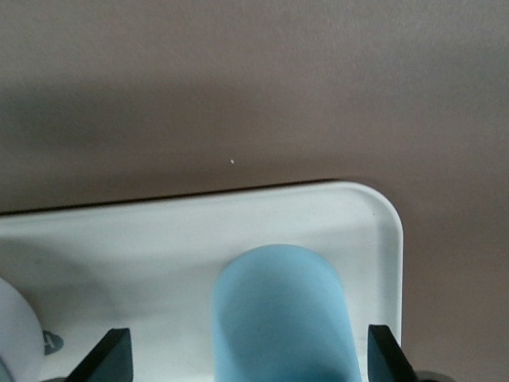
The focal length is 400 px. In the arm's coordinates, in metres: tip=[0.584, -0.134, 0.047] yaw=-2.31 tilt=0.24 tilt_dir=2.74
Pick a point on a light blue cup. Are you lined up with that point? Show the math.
Light blue cup: at (286, 362)
Going straight down, the gripper lands at: (251, 333)
Offset right in the picture ≈ 0.012 m
Offset up in the picture ≈ 0.004 m
Picture right, in the arm's axes = (cos(yaw), sin(yaw)) = (cos(-2.31), sin(-2.31)) = (-0.674, -0.739)
Picture up, in the arm's axes = (-sin(yaw), cos(yaw)) = (0.739, -0.674)
Move = offset right · picture right + offset up · picture up = 0.012 · (-0.674, -0.739) + 0.004 · (0.739, -0.674) = (-0.005, -0.012) m
New position = tip + move = (0.584, -0.134) + (-0.005, -0.012) = (0.579, -0.146) m
Length of the move = √((-0.005)² + (-0.012)²) = 0.013 m
Lined up (within 0.02 m)? 0.013 < 0.02, so yes
